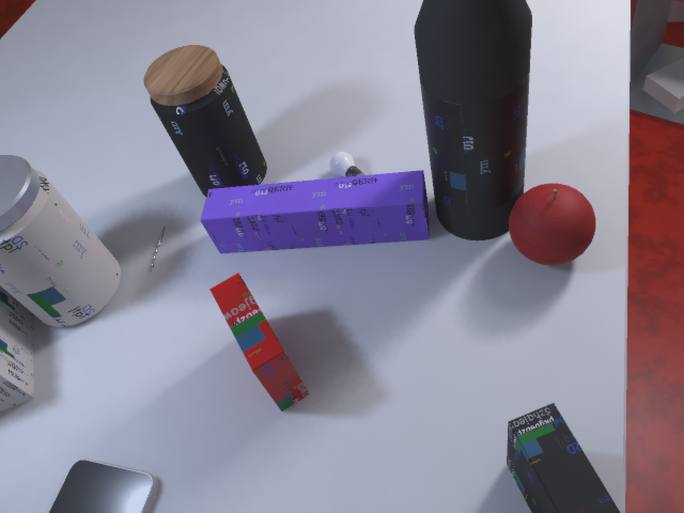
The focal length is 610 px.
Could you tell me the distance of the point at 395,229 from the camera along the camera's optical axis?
524 millimetres

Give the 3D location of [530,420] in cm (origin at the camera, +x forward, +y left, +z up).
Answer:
(34.6, -10.8, -9.4)

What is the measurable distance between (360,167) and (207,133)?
15.3 cm

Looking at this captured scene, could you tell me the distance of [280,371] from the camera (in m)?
0.43

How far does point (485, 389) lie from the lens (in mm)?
443

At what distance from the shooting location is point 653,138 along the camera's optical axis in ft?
4.66

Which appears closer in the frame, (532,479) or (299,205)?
(532,479)

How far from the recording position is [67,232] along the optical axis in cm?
50.1

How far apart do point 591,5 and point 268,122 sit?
0.39 metres

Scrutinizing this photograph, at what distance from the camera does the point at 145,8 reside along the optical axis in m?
0.88

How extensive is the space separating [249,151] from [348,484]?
316mm

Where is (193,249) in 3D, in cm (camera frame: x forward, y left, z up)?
(58.3, 14.1, 0.7)

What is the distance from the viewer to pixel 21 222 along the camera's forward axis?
464 millimetres

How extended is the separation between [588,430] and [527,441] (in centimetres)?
9.7

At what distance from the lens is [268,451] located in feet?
1.47

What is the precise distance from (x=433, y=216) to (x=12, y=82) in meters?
0.64

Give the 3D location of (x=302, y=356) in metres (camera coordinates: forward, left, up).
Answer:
(0.490, 0.031, -0.080)

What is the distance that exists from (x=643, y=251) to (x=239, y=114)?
1.00 m

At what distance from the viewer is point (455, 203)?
493 millimetres
